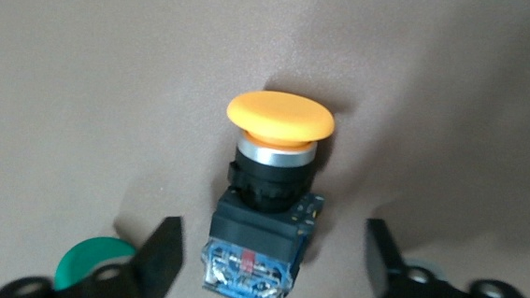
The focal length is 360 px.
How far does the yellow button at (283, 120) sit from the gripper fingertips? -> It's 75 mm.
